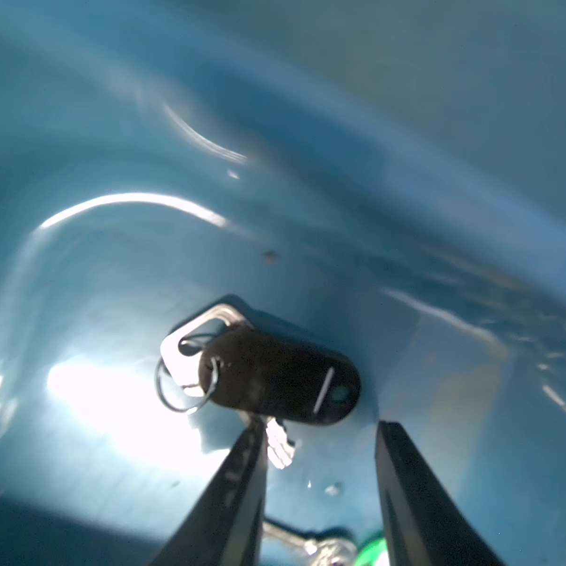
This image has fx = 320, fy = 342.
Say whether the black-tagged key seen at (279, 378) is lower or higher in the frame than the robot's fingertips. higher
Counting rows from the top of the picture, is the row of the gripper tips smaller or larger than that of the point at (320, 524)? smaller
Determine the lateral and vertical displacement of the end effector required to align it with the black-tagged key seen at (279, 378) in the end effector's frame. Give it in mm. left by 15, then up by 21
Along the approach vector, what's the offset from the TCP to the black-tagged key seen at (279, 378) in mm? 8
